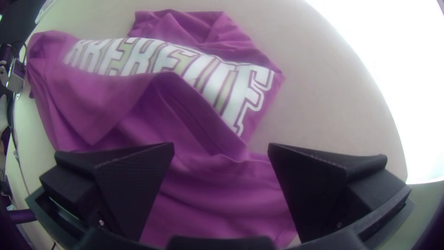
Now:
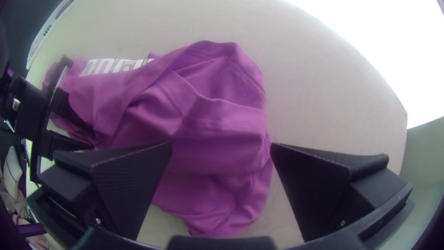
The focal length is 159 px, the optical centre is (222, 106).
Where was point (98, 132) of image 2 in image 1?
hidden
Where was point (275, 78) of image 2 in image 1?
[329, 132]
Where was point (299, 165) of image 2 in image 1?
on the gripper
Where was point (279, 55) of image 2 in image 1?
[336, 106]
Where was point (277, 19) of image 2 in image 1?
[339, 61]
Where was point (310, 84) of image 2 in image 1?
[353, 143]
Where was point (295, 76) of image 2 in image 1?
[344, 133]
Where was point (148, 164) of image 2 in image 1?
on the gripper
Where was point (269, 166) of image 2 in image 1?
hidden
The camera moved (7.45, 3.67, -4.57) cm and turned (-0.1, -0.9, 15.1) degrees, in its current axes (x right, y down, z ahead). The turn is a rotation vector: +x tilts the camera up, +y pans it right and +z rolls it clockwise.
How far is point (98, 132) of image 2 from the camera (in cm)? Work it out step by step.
Same point in image 1: hidden, so can't triangulate
Estimated depth ≈ 16.1 cm
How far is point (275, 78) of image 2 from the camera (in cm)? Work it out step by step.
Same point in image 1: (329, 132)
Lens distortion: too large to triangulate
Estimated depth ≈ 22.1 cm
